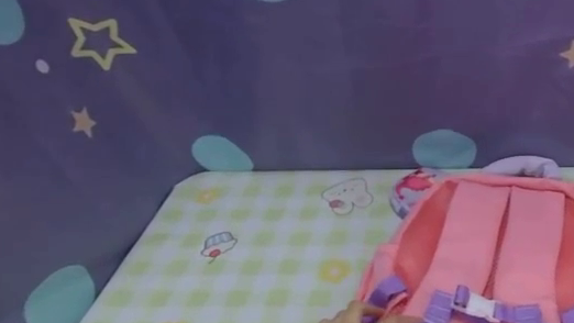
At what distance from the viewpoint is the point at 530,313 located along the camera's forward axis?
1.433ft

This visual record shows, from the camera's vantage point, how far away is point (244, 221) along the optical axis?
28.12 inches

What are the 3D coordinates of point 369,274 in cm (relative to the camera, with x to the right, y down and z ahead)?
(8.2, 13.0, 53.8)

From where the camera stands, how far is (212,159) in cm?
80.0

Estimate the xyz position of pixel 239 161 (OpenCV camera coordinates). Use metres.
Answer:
(-0.063, 0.001, 0.788)

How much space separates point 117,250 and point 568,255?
533mm

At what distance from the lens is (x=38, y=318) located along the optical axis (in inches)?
24.02

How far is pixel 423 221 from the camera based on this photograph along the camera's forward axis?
0.56m

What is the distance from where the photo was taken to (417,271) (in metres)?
0.51

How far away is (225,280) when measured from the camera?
0.64m

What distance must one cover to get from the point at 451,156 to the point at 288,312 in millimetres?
298

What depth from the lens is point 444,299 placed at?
477mm

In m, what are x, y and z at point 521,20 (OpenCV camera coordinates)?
(0.238, -0.167, 0.517)

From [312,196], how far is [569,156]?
347mm

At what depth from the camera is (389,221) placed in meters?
0.64
